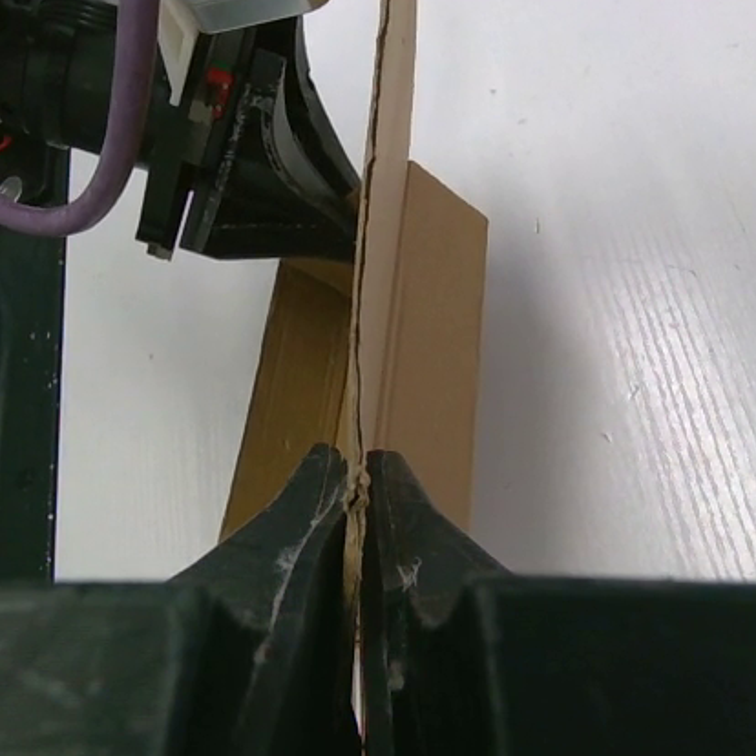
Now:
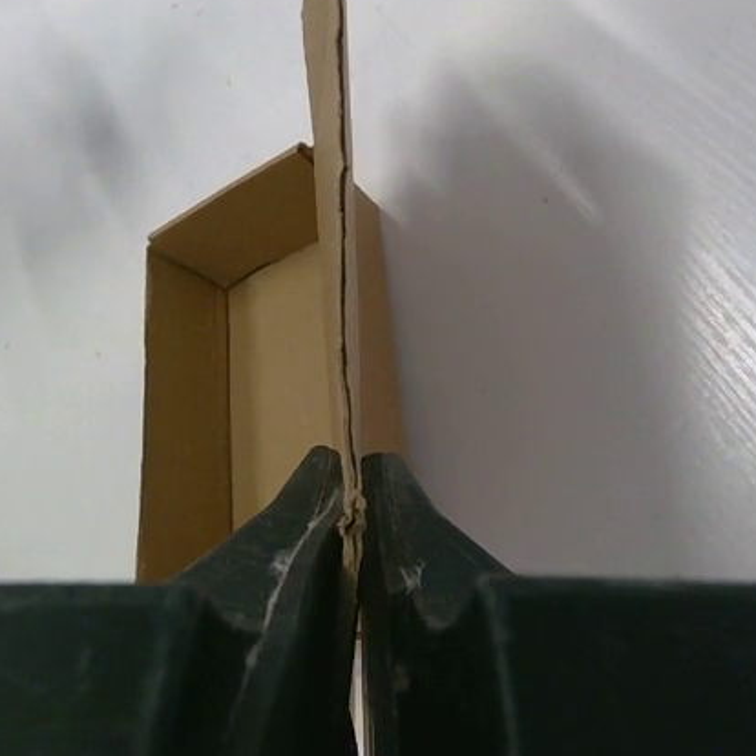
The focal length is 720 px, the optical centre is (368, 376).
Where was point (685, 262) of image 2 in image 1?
out of view
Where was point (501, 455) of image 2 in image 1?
out of view
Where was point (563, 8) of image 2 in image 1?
out of view
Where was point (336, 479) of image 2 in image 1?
on the gripper
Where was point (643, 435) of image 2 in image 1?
out of view
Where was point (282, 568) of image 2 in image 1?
on the gripper
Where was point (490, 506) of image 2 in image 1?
out of view
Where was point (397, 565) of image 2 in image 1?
on the gripper
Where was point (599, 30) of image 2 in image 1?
out of view
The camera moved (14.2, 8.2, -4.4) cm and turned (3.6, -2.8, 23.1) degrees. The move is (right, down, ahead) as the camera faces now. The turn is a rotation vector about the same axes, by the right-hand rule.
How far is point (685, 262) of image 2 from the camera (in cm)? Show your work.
In image 1: out of view, so can't triangulate
Depth by eye ≈ 23.7 cm
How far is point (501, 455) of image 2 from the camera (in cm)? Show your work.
In image 1: out of view, so can't triangulate
Depth by eye ≈ 26.1 cm
